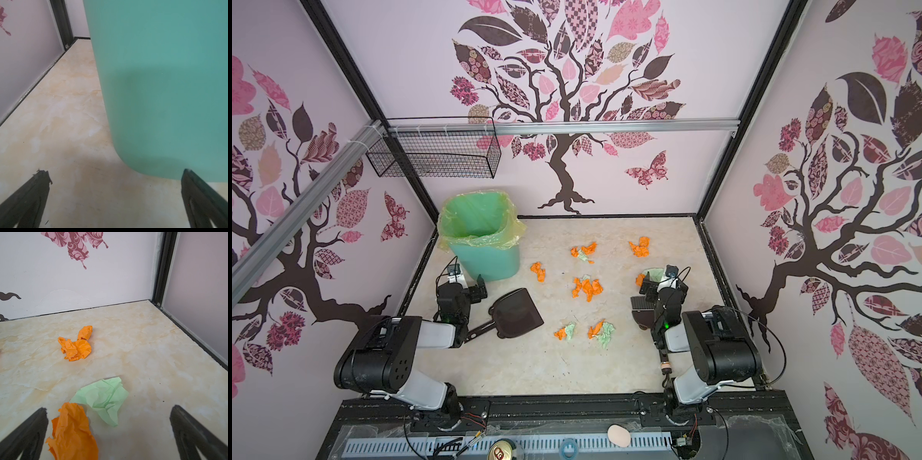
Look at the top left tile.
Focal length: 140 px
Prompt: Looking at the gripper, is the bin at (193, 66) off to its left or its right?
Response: Right.

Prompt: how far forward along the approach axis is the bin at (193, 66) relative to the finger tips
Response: 1.0 centimetres.

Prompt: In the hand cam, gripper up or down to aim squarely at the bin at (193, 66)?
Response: Up.

